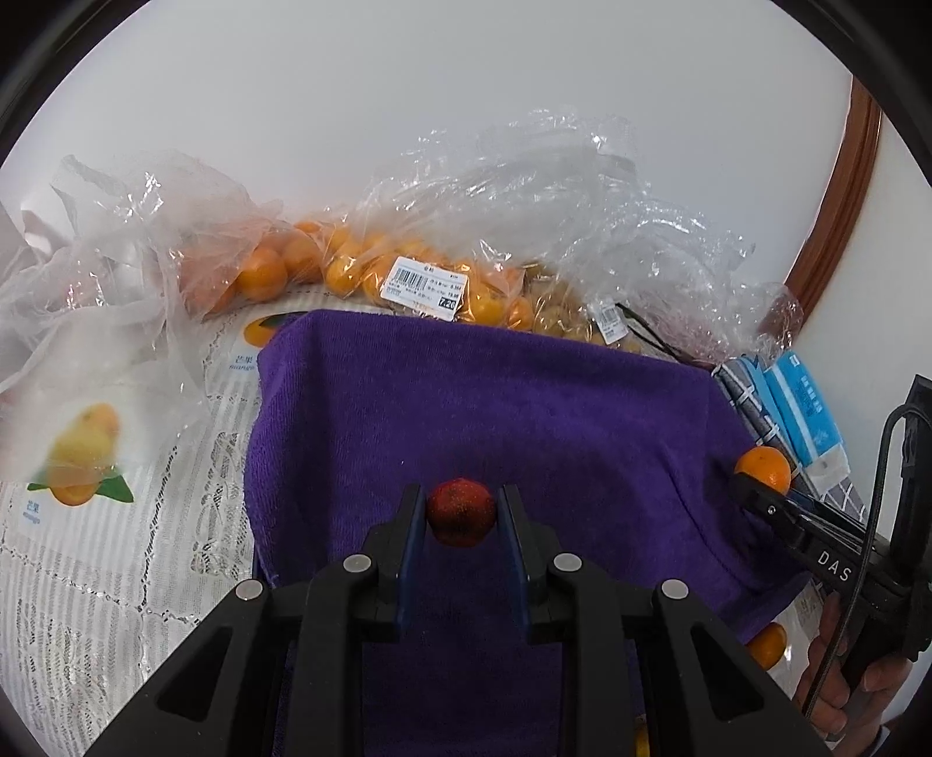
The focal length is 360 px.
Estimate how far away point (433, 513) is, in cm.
11.7
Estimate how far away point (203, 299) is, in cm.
16.6
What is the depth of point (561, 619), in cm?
6.4
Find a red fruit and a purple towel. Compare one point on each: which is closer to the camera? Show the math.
Red fruit: pixel (461, 508), depth ≈ 11.5 cm
Purple towel: pixel (619, 450), depth ≈ 21.5 cm
Comparison: 11.5 < 21.5
Answer: red fruit
